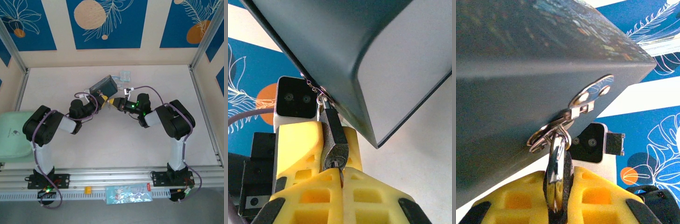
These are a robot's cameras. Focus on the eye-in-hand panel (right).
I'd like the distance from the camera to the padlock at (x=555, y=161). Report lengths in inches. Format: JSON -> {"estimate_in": 2.6}
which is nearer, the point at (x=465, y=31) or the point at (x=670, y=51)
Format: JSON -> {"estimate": "point at (x=465, y=31)"}
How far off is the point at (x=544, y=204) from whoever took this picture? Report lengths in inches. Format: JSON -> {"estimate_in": 2.4}
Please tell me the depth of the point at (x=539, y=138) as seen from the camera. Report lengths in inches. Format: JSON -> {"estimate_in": 3.1}
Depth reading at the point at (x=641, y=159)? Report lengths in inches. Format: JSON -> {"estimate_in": 26.9}
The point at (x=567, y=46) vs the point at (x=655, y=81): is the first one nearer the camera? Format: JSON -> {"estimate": true}
